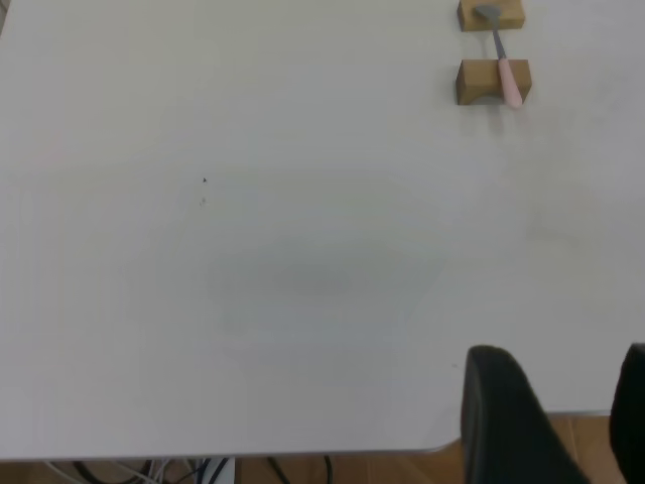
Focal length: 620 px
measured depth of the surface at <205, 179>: 0.542 metres
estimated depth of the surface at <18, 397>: 0.462 metres
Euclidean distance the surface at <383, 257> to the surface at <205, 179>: 0.171 metres
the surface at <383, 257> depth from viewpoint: 0.509 metres
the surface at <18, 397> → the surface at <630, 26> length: 0.643 metres
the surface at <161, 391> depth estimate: 0.463 metres
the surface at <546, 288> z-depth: 0.497 metres
